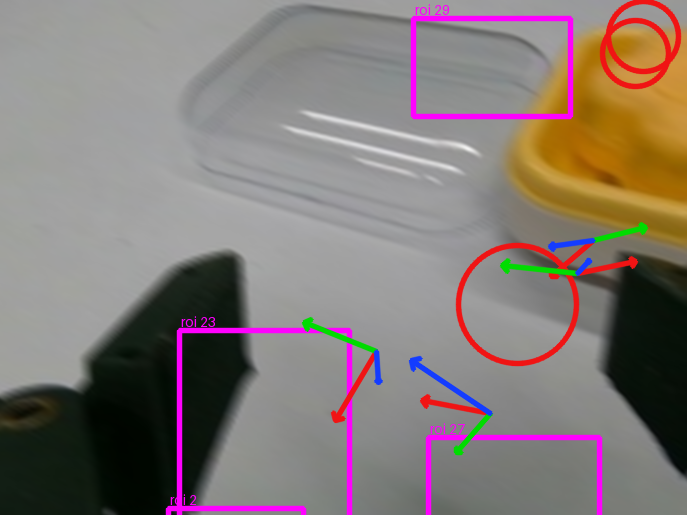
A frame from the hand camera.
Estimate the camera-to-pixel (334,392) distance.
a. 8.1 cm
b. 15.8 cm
b.

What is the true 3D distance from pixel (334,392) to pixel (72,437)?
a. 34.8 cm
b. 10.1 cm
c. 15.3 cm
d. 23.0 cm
b.

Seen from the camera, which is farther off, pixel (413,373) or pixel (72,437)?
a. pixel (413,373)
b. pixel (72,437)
a.

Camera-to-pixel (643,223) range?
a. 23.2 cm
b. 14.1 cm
b.

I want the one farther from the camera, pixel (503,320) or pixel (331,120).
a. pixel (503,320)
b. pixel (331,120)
b.

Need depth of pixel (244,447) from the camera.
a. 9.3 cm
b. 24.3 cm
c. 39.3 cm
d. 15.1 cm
d.

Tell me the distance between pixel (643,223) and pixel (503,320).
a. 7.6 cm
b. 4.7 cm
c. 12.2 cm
b.

